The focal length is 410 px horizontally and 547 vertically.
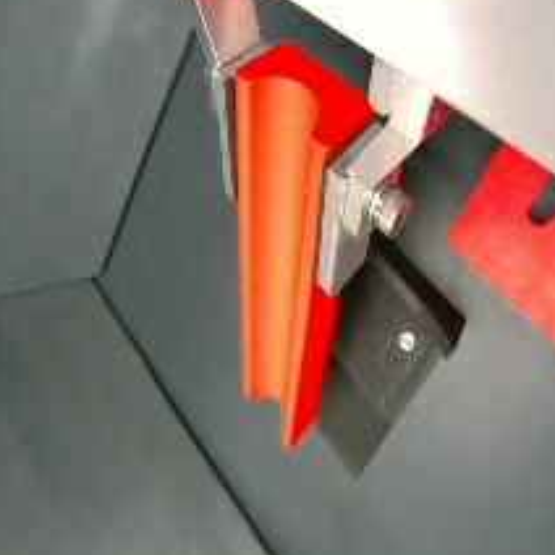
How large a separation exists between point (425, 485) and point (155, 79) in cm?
33.9

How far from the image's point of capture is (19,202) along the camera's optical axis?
40.0cm

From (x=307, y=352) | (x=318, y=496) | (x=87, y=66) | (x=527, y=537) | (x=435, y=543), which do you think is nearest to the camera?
(x=307, y=352)

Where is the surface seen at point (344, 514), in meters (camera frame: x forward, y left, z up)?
(0.326, -0.054, -0.145)

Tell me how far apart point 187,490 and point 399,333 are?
0.222 meters

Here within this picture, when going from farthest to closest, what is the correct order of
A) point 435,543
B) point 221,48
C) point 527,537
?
point 435,543 → point 527,537 → point 221,48

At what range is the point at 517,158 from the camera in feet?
0.702

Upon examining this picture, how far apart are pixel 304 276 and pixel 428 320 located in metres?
0.111

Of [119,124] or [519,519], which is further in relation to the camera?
[119,124]

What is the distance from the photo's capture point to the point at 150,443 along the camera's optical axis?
1.267ft

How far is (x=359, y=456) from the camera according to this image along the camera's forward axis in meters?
0.285

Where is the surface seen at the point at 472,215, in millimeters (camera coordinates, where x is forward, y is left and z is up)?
(225, -107, 25)

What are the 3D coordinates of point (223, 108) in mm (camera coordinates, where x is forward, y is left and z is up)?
(139, 18, 43)

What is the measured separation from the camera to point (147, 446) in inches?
15.16

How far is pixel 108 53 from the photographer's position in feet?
1.173

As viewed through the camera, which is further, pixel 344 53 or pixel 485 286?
pixel 344 53

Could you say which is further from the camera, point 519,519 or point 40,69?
point 40,69

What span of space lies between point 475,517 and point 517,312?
0.111 metres

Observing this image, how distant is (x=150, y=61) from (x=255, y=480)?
0.297 meters

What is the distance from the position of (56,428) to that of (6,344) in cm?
9.4

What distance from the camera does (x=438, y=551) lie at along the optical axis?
292mm

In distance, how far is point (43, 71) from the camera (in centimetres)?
35.7

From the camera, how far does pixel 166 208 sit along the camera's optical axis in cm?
39.7
